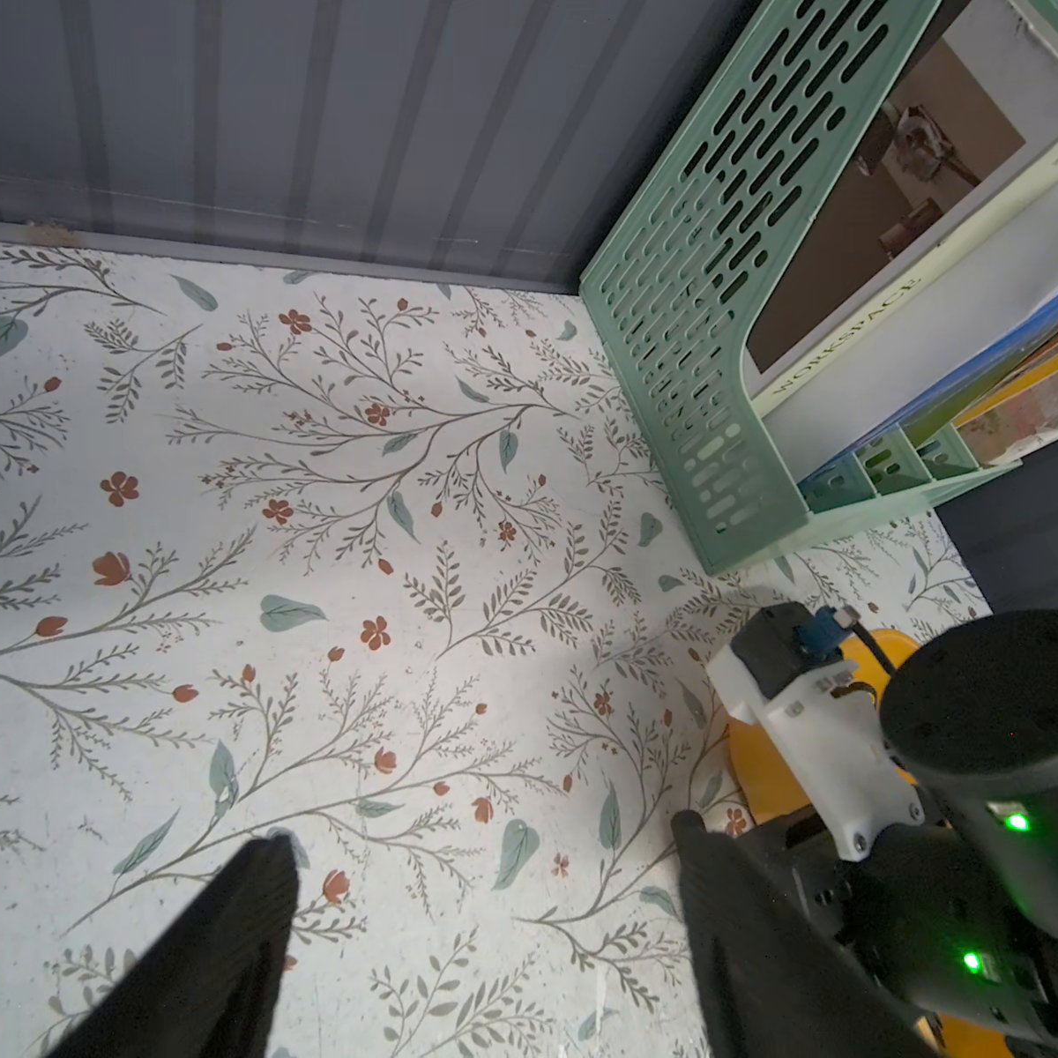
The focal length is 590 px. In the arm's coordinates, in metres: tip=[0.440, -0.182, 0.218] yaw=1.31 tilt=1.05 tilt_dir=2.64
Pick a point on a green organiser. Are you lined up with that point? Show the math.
Green organiser: pixel (684, 270)
Spot straight below the gripper: (301, 886)
Gap right in the image: about 0.189 m
Gap up in the image: about 0.340 m
Image right, in the arm's axes = (cos(yaw), sin(yaw)) = (cos(1.31), sin(1.31)) = (0.258, 0.966)
Image up, in the arm's axes = (-sin(yaw), cos(yaw)) = (-0.966, 0.258)
Move = gap right * image right + gap up * image up = 0.189 * (0.258, 0.966) + 0.340 * (-0.966, 0.258) = (-0.280, 0.270) m
New position = tip + move = (0.440, -0.182) + (-0.280, 0.270) = (0.160, 0.088) m
Distance to move = sqrt((-0.280)^2 + 0.270^2) = 0.389 m
Lined up (within 0.02 m)? 0.389 >= 0.02, so no
